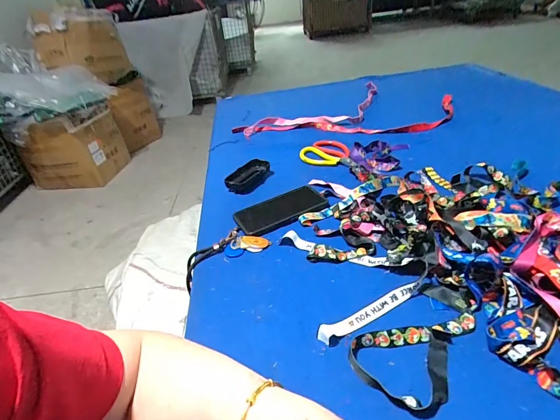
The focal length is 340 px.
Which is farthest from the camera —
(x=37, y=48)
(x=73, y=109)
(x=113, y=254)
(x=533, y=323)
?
(x=37, y=48)

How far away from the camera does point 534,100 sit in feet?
3.306

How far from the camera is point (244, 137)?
90.5 centimetres

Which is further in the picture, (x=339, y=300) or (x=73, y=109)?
(x=73, y=109)

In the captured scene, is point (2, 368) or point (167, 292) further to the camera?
point (167, 292)

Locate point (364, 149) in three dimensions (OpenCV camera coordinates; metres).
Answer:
(0.195, -0.138, 0.774)

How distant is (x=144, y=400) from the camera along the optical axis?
0.980ft

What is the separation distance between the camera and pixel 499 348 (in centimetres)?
35.1

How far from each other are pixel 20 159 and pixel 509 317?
2692 millimetres

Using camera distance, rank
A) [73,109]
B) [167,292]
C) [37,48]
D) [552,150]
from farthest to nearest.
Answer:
1. [37,48]
2. [73,109]
3. [167,292]
4. [552,150]

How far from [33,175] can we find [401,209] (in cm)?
256.5

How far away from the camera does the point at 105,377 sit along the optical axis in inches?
11.10

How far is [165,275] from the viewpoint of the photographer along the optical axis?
1112 millimetres

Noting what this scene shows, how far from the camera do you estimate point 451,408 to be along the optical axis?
0.317 meters

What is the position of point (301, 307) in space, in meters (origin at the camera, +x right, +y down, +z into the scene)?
(0.028, 0.125, 0.432)

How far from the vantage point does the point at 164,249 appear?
1.232m

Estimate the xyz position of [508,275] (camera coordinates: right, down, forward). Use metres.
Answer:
(0.278, 0.080, 0.409)

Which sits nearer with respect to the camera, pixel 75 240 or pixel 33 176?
pixel 75 240

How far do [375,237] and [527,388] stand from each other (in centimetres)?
26.0

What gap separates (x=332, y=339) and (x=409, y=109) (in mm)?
1063

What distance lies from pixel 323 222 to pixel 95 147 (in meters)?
2.081

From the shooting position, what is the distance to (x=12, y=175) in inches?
87.40

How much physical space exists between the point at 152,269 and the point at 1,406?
0.979 m
